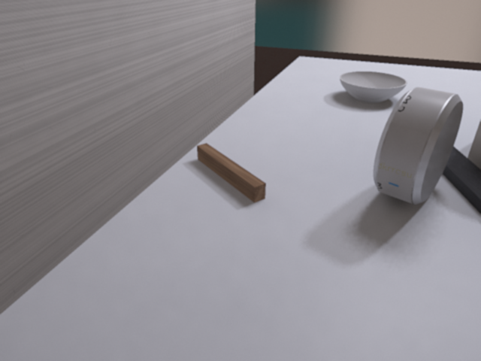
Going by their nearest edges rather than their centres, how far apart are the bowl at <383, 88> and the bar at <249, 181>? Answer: around 24cm
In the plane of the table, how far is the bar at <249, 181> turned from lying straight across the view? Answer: around 55 deg
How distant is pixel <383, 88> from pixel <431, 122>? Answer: around 25cm
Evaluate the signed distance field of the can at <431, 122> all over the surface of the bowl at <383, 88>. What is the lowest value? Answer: around 17cm
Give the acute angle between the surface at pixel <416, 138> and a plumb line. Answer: around 31 deg
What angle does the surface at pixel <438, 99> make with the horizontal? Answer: around 14 deg
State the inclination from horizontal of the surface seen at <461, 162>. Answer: around 0 deg
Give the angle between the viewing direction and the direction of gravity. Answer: around 60 deg
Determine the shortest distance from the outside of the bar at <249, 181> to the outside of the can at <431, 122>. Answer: around 8cm
